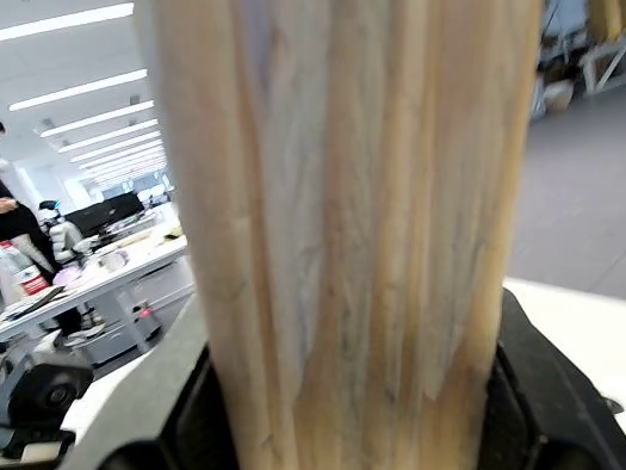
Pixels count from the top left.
Relative to the camera, pixel column 407, row 375 sits at a depth of 6 cm.
Relative to the camera, pixel column 352, row 164 sits at a depth of 5 cm.
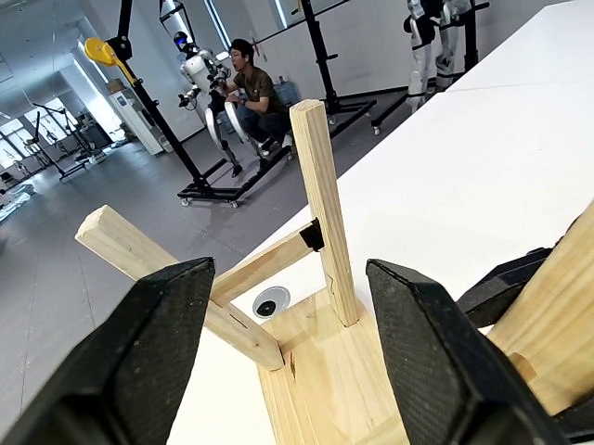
Relative to the camera, the round grommet located at column 269, row 300 sits at a depth of 40 cm.
Relative to the camera, pixel column 295, row 345 sits at a depth of 33 cm.
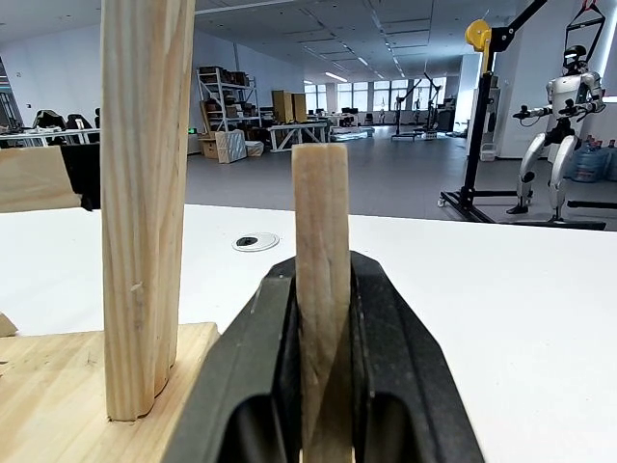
Relative to the camera, pixel column 137, row 278 sits at a depth of 11 cm.
Relative to the camera, the short pale wooden bar located at column 322, row 240 sits at a depth of 7 cm.
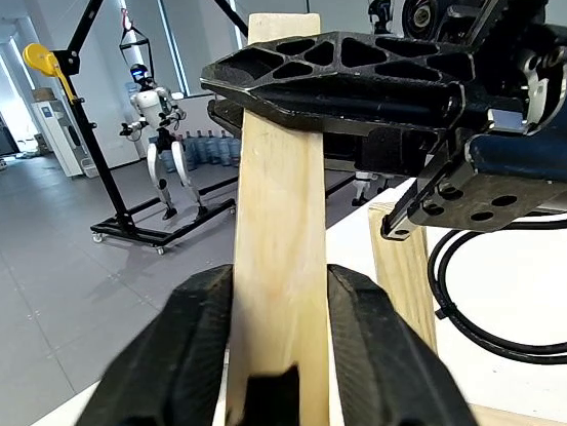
Relative to the camera, pixel column 317, row 220 sits at a depth of 10 cm.
Relative to the camera, the leg located at column 276, row 235 sits at a depth of 10 cm.
